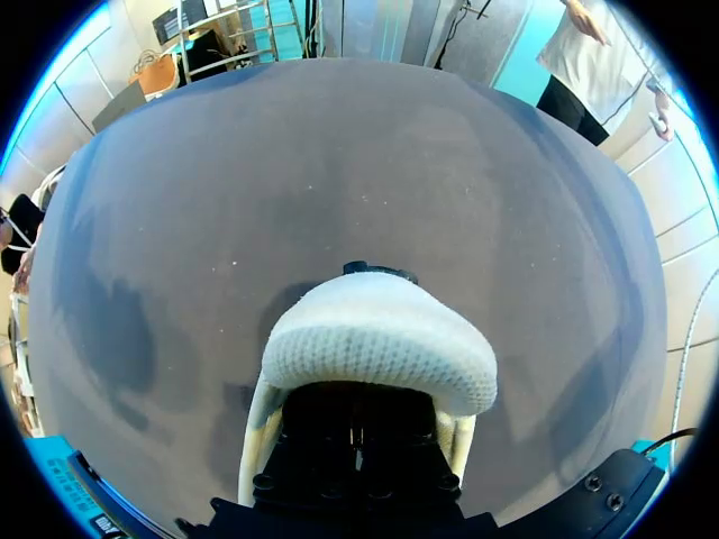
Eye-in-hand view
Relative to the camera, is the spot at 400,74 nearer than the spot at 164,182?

no

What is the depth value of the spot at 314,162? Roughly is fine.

18 cm

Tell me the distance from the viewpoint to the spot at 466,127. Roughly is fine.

20 cm

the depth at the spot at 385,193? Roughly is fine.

17 cm

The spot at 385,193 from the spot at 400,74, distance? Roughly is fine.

21 cm

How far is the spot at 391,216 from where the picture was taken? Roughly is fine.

17 cm

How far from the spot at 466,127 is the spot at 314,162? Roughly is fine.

17 cm

